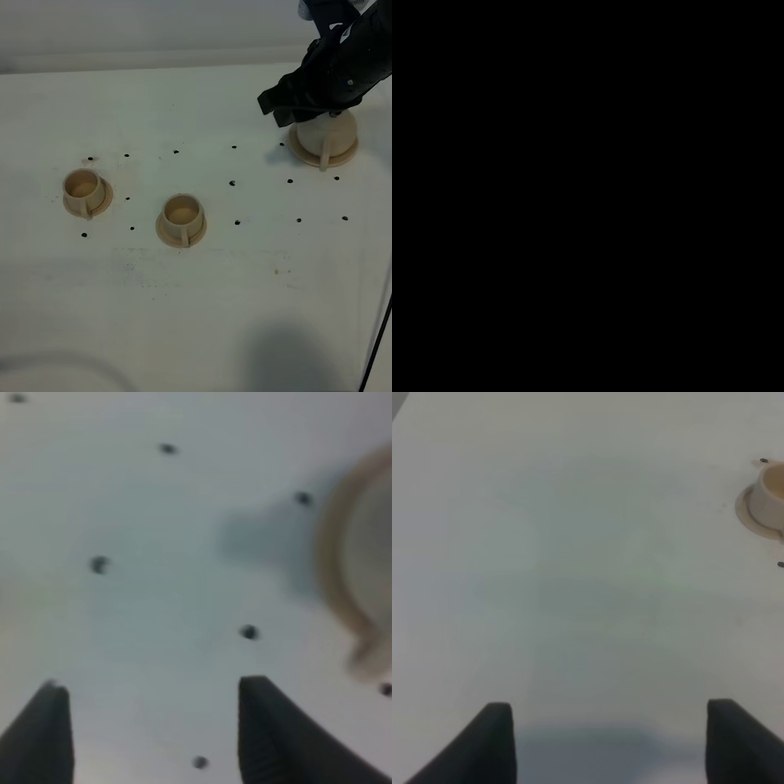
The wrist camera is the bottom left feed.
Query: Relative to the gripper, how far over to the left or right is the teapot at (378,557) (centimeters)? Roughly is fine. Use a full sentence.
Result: Taken left-right from the claw, the teapot at (378,557) is located 10cm right.
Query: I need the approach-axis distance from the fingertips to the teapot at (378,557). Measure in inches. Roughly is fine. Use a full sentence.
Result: In the pointing direction, the distance still to close between the jaws and the teapot at (378,557) is 4in.
